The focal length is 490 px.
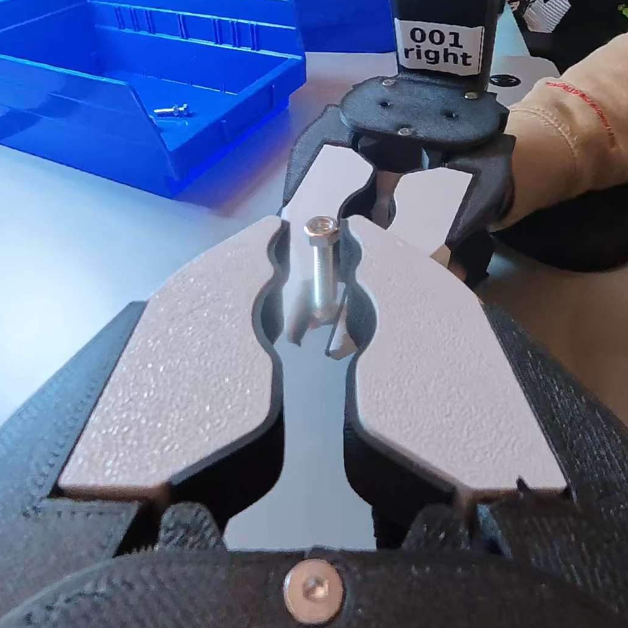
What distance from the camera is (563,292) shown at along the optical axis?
309mm

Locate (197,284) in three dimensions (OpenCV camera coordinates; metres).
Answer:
(-0.024, -0.007, 0.100)

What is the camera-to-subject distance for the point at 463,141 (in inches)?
7.79

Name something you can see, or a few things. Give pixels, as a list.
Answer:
- blue bin (111, 76)

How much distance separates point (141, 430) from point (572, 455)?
0.198 ft

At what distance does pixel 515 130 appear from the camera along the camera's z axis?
28.9cm

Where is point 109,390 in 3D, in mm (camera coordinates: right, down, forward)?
(-32, 11, 79)

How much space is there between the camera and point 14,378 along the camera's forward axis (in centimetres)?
28.3

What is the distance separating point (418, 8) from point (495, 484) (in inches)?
7.87

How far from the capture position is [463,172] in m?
0.194

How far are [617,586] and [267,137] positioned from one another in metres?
0.450

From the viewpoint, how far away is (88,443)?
72 mm

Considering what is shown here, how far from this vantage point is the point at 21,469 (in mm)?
68

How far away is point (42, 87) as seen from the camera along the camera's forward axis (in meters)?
0.353
